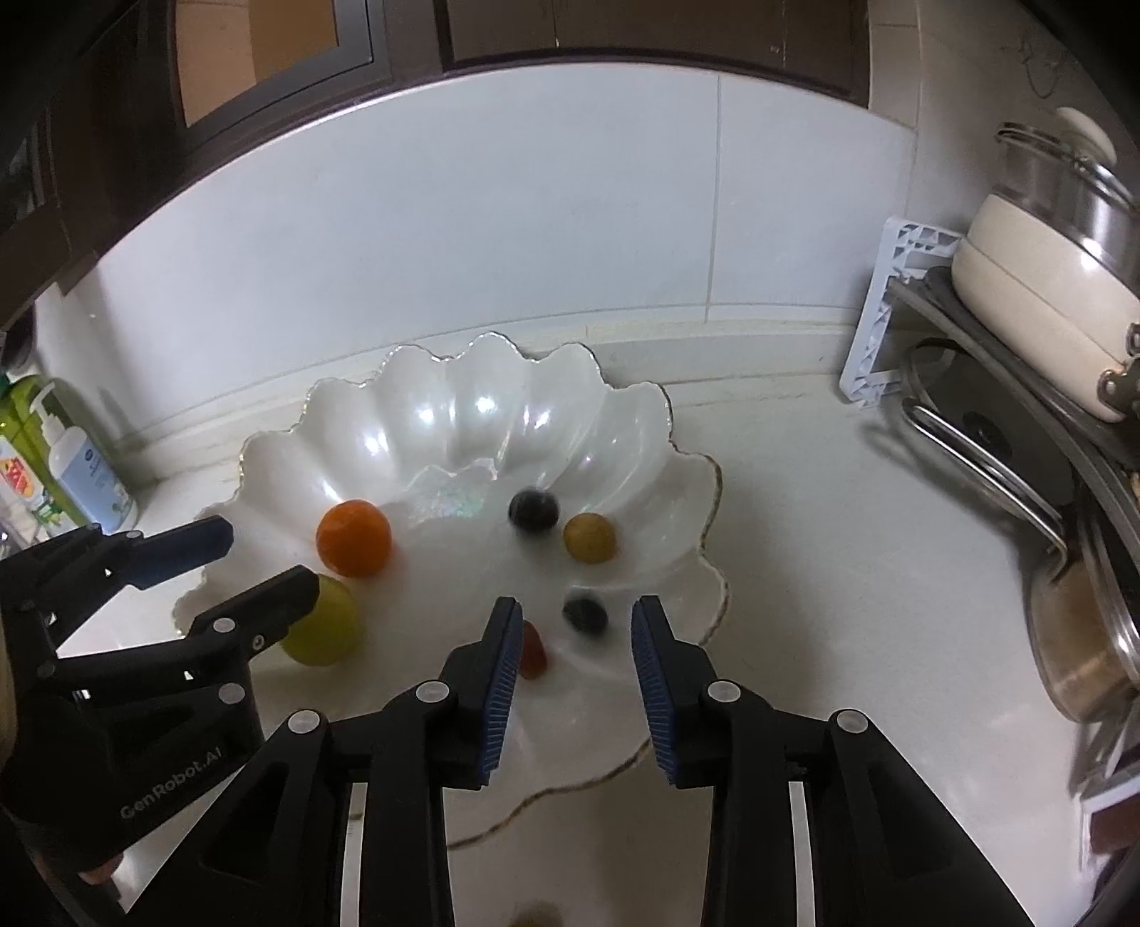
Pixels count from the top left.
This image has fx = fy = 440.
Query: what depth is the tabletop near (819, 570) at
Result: 9 inches.
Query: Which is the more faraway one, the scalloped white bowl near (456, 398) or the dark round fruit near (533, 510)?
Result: The scalloped white bowl.
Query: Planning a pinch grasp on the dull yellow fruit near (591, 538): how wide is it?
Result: 1 inch.
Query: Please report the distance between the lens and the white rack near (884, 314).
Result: 10 inches.
